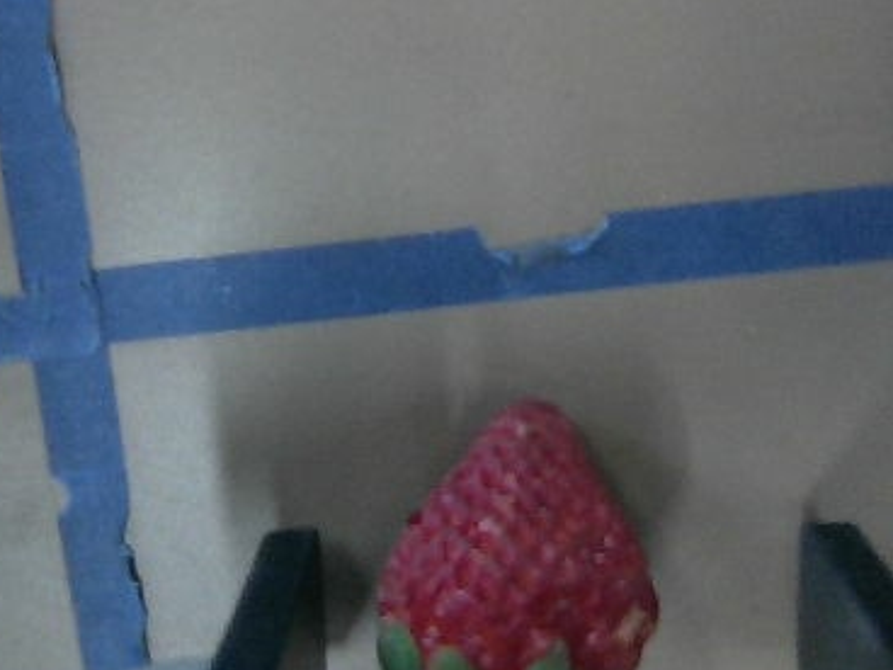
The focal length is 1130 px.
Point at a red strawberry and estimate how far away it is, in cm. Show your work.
Pixel: (520, 598)
Edges: (389, 563), (644, 563)
Apparent span = 644 - 389 = 255 px
True span ~ 3.0 cm
Depth = focal length * true span / apparent span = 1130 * 3.0 / 255 = 13.3 cm
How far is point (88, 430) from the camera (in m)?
0.148
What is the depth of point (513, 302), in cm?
14.5
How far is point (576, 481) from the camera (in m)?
0.135
